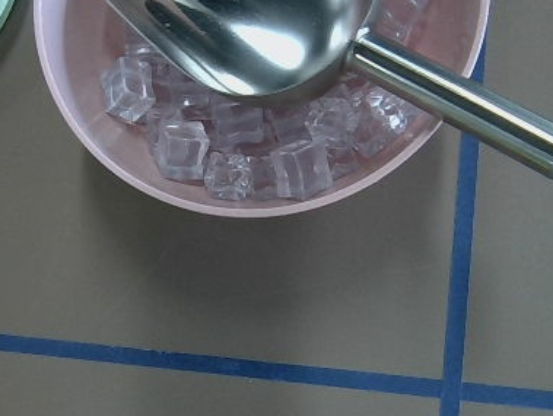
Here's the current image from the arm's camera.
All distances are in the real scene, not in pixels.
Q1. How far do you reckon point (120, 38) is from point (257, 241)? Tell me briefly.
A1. About 13.3 centimeters apart.

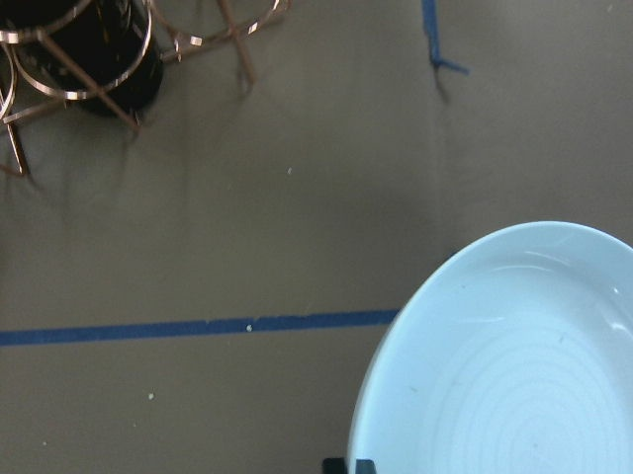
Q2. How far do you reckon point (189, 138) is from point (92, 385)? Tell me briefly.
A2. About 18.2 centimeters apart.

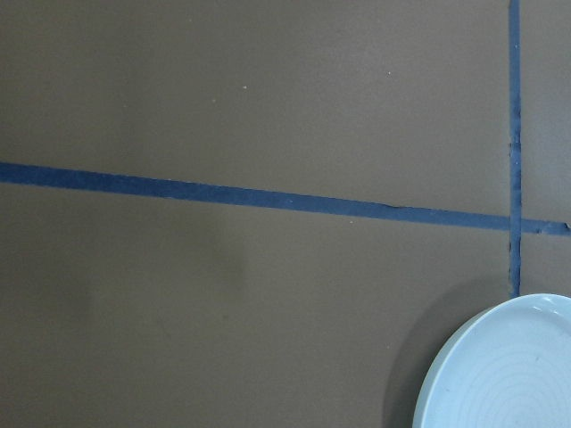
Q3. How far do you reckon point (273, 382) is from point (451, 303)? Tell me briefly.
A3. About 12.8 centimeters apart.

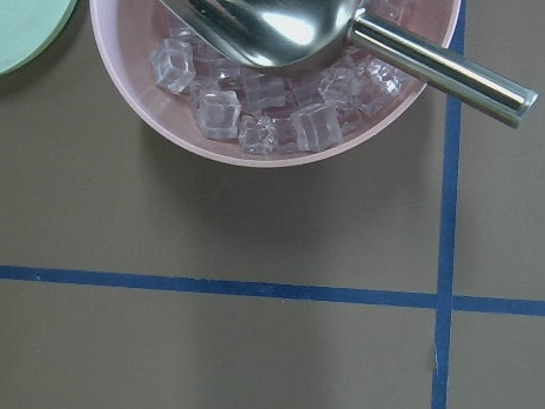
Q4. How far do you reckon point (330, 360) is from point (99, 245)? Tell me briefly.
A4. About 18.5 centimeters apart.

